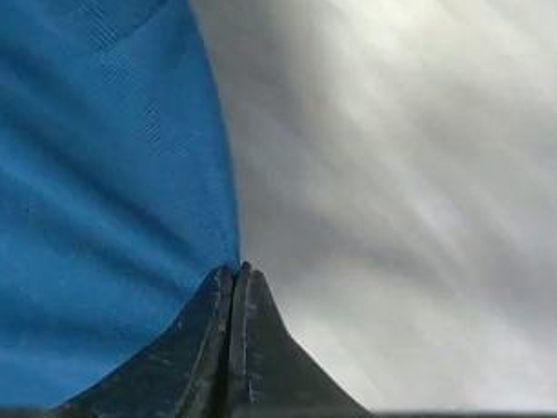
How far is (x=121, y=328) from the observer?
0.579ft

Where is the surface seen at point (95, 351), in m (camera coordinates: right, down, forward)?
(-0.046, 0.036, 0.181)

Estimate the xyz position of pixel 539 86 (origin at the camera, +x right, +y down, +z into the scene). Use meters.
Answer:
(0.052, -0.025, 0.144)

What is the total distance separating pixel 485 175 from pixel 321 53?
45 mm

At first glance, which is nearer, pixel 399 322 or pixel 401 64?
pixel 401 64

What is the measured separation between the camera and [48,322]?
18.0cm

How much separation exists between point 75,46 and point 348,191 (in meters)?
0.067

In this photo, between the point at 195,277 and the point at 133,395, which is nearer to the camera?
the point at 133,395

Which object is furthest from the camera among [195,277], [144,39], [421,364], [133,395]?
[421,364]

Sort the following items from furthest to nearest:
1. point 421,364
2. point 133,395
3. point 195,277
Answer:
point 421,364, point 195,277, point 133,395

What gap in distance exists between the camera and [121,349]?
17.9cm

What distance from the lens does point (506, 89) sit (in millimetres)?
145

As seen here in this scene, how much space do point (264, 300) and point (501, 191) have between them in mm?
65

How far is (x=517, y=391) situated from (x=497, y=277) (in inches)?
1.48

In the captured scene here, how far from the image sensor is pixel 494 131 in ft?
0.494

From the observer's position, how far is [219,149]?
0.155 metres

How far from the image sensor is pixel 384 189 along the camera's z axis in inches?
6.40

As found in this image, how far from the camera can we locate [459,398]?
19.2 centimetres

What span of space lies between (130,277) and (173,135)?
1.52 inches

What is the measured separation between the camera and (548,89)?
5.66 inches

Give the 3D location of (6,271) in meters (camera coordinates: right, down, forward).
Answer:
(-0.067, 0.015, 0.175)

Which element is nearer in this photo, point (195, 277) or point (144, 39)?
point (144, 39)

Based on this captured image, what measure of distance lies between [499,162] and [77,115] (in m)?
0.091
